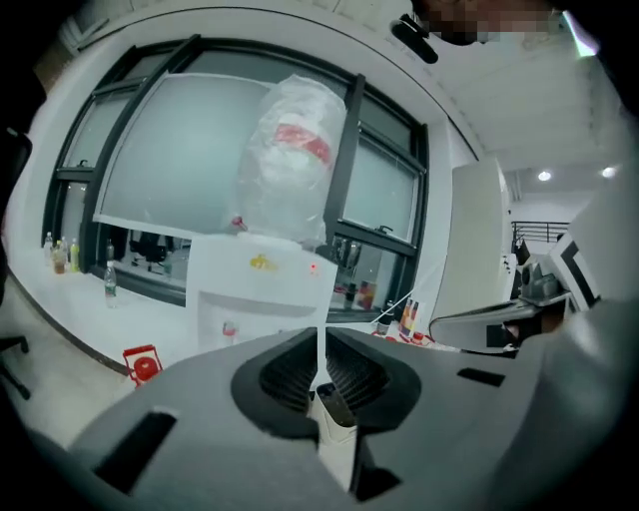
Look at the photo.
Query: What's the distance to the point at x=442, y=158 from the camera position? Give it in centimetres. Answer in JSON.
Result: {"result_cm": 105}
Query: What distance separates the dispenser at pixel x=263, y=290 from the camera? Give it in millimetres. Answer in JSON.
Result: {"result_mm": 266}
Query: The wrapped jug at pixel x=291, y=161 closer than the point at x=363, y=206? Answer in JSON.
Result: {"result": true}
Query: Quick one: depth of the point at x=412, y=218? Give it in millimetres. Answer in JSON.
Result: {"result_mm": 1247}
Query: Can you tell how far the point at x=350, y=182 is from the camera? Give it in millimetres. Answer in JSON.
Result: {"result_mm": 1005}
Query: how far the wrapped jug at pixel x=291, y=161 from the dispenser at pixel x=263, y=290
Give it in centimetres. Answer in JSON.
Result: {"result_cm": 28}
